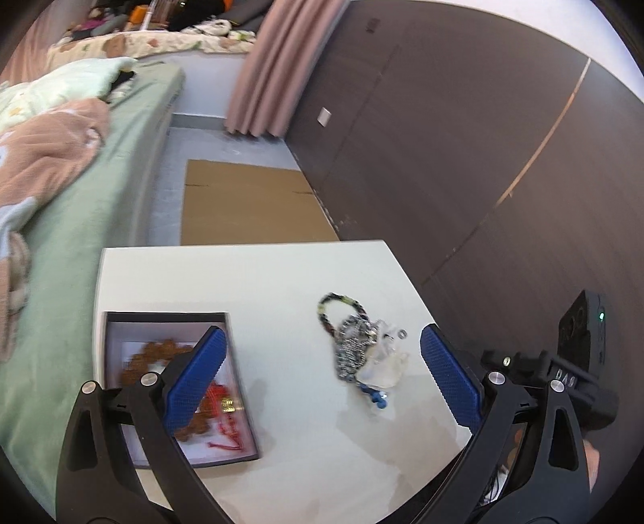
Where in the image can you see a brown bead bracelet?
(156,351)

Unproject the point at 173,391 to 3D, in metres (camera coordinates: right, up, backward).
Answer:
(-0.048, -0.043, -0.061)

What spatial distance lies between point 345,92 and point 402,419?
1339mm

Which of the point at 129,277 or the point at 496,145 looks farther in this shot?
the point at 496,145

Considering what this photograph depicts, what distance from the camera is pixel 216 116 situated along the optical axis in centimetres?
137.0

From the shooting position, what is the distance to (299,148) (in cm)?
147.5

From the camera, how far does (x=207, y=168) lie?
1.126m

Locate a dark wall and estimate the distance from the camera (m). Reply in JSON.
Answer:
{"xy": [463, 141], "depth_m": 0.611}

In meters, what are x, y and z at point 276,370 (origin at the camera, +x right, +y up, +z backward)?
(-0.045, -0.111, -0.225)

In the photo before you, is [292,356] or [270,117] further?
[270,117]

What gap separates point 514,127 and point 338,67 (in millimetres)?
1062

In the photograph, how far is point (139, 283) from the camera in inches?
8.32

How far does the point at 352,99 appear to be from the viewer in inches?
40.42

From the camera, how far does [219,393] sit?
0.175 meters

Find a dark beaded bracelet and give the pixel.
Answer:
(336, 304)

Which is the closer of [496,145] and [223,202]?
[496,145]

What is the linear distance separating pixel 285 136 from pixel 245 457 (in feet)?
6.100

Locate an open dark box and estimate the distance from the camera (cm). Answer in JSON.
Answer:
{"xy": [132, 323], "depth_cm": 14.6}

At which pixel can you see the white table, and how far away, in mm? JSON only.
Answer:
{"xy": [281, 282], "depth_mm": 299}

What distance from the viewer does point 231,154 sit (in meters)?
1.297

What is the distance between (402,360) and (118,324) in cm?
28.6

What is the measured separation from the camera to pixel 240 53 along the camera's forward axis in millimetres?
1070
